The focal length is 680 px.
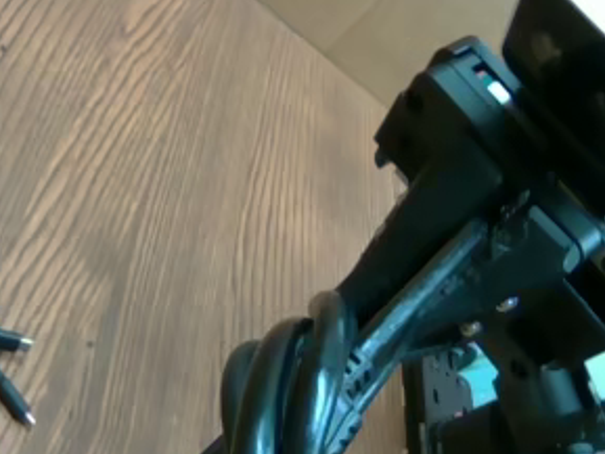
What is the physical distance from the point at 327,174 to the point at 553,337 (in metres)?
0.555

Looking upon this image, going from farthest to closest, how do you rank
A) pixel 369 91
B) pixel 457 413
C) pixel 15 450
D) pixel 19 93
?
1. pixel 369 91
2. pixel 457 413
3. pixel 19 93
4. pixel 15 450

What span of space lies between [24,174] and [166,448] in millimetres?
211

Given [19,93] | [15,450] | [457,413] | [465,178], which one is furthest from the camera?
[457,413]

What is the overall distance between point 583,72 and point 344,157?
2.148 ft

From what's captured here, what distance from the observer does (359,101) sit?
0.934m

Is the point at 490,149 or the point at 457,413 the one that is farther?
the point at 457,413

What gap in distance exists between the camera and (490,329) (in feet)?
0.726

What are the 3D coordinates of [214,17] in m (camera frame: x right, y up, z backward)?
(-0.101, 0.236, -0.788)

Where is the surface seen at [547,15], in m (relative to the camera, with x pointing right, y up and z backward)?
(0.053, 0.046, -0.154)

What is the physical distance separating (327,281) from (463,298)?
464 millimetres

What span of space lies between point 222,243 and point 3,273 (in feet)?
0.654

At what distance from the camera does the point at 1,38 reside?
52.8 cm

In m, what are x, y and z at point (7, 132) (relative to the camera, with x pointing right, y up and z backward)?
(-0.209, 0.066, -0.478)

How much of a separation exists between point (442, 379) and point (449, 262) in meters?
0.481

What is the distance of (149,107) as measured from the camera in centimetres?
60.9

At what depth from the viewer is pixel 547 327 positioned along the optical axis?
21.5 cm

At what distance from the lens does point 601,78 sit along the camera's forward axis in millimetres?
152

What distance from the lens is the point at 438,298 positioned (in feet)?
0.596

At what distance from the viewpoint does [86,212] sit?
19.16 inches

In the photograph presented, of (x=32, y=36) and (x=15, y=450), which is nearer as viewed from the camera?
(x=15, y=450)

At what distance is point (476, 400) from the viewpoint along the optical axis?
0.681 metres

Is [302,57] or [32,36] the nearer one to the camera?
[32,36]
